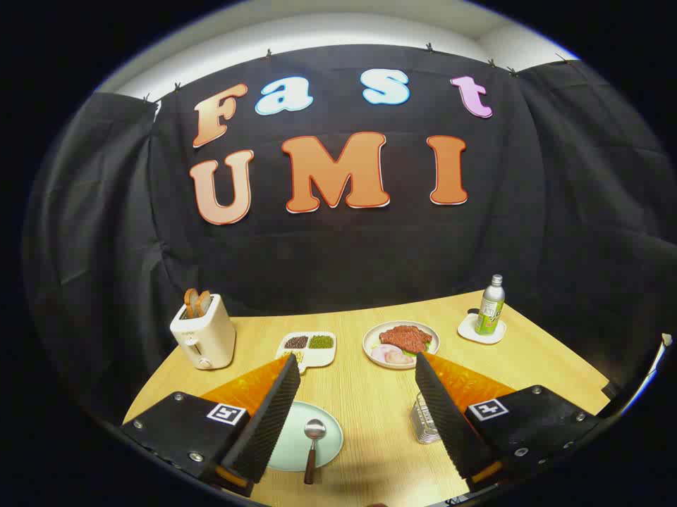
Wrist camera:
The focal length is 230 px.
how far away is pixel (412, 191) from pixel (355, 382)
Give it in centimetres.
About 69.4 cm.

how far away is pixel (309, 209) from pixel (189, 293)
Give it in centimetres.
About 49.5 cm.

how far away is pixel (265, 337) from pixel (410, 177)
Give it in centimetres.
About 76.7 cm.

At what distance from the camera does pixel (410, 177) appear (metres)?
The depth is 0.739 m.

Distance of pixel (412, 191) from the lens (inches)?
Somewhere near 29.6 in.

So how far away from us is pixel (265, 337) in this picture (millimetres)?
About 640 mm.

